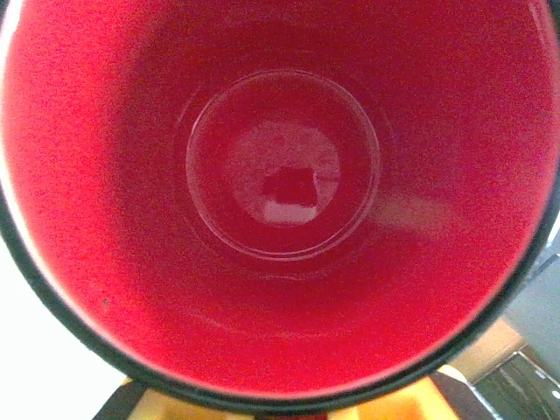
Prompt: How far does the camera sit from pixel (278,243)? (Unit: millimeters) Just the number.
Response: 120

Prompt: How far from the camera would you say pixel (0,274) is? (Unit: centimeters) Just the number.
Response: 43.6

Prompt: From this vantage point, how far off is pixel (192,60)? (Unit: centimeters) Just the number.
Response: 9.5

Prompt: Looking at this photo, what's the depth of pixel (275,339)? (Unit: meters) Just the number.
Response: 0.066

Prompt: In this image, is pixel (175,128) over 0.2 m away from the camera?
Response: No.

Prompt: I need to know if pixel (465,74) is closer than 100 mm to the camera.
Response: Yes.

